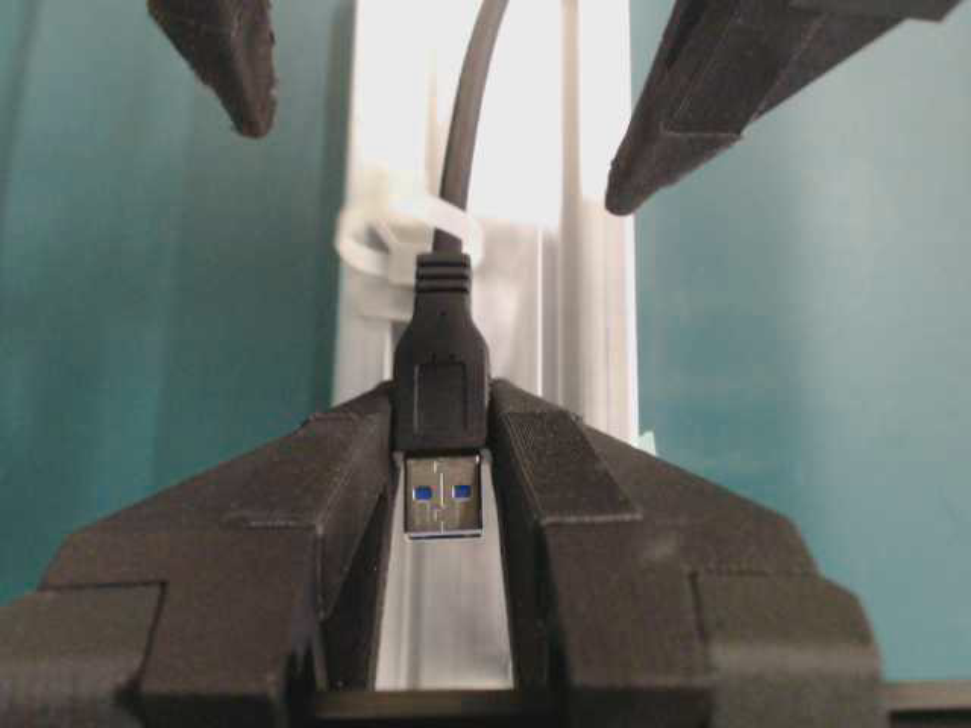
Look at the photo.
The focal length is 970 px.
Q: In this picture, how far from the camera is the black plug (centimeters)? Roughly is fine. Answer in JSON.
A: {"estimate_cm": 16}
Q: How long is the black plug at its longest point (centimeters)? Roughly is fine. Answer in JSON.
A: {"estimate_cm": 3}
